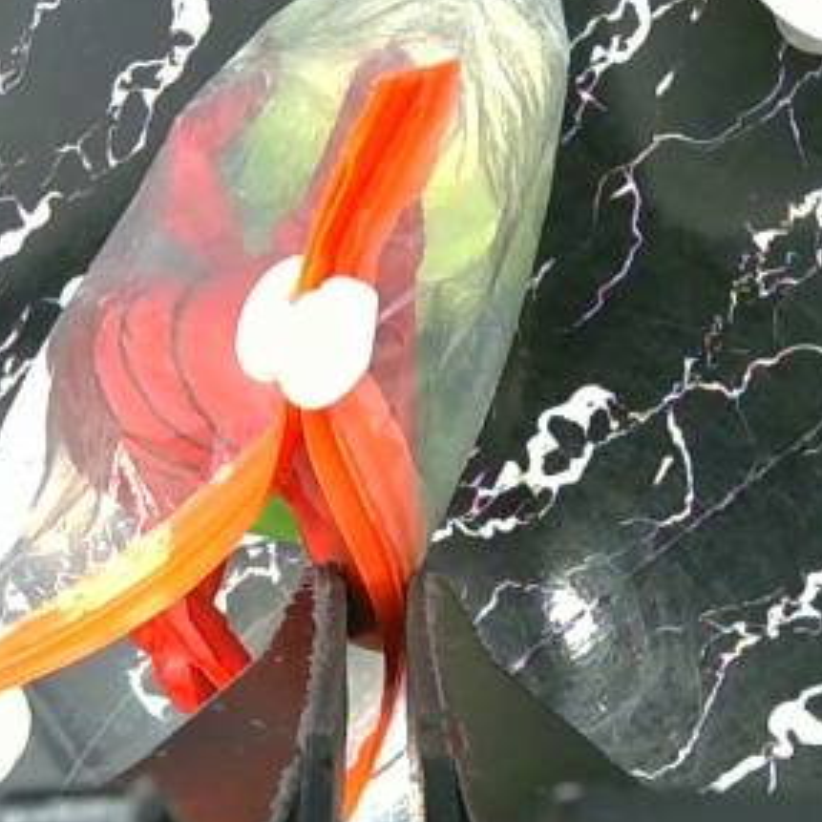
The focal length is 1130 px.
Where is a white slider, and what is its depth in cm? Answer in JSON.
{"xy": [307, 345], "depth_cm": 13.1}
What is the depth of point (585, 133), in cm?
40.9
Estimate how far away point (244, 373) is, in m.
0.14
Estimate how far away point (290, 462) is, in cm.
14.0
